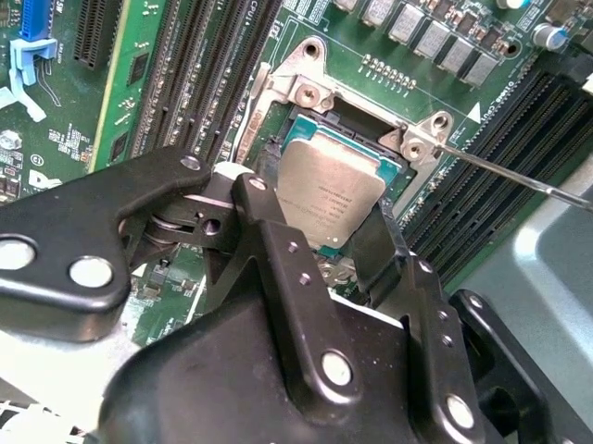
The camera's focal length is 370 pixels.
Query: checking depth order, the thin metal lever at (x=519, y=177) or the spot at (x=496, y=72) nearer the camera?
Result: thin metal lever at (x=519, y=177)
Query: How far from the camera would you say the cpu at (x=329, y=185) is (cm)?
Result: 14.5
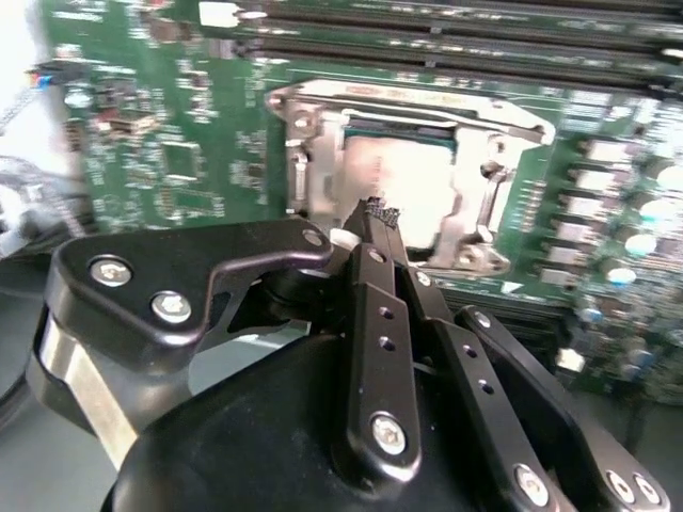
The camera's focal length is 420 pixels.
Query: checking depth order, the spot at (x=327, y=52) or the spot at (x=74, y=108) nearer the camera?
Result: spot at (x=327, y=52)
Query: How far from the camera would you say the spot at (x=241, y=233) is (cm)?
Result: 10.0
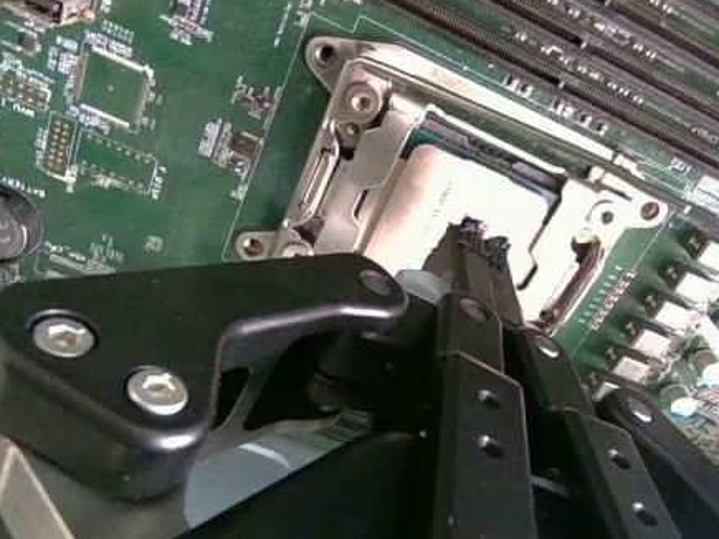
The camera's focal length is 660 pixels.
Query: checking depth order, the cover at (x=385, y=154) or the spot at (x=42, y=397) nearer the camera?
Result: spot at (x=42, y=397)
Query: How far from the camera would you say the cpu at (x=460, y=177) is (cm)?
Result: 16.4
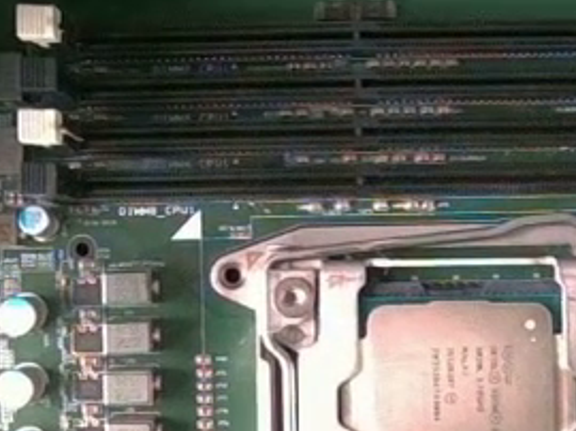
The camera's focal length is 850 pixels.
Query: How far from the camera would you say the spot at (x=218, y=333) is (cm)?
Result: 18.0
